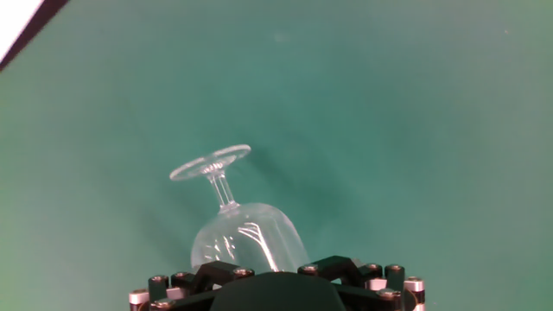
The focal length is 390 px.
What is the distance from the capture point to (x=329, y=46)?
0.342 m

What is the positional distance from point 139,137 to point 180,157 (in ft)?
0.132

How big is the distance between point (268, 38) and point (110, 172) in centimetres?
18.5

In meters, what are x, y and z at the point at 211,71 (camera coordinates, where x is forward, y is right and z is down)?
(0.346, -0.061, -0.080)

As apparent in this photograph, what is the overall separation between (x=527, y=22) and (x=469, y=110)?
9.1cm

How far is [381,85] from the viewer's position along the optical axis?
342 millimetres

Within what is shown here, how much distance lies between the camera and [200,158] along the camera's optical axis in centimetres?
34.8

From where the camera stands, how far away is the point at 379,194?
345mm

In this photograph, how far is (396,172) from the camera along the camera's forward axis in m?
0.344

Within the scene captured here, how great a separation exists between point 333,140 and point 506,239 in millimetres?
175

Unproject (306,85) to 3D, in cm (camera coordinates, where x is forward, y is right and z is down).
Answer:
(34.4, 2.3, -6.7)

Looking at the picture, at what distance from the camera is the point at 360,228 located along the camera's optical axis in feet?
1.137

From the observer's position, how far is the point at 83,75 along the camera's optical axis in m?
0.349

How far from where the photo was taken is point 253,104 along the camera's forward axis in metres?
0.346

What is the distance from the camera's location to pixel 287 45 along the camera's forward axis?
343 millimetres

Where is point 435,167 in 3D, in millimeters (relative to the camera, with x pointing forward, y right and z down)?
(343, 137, 5)

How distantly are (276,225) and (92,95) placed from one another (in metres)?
0.201

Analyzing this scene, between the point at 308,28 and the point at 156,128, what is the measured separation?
0.160 metres
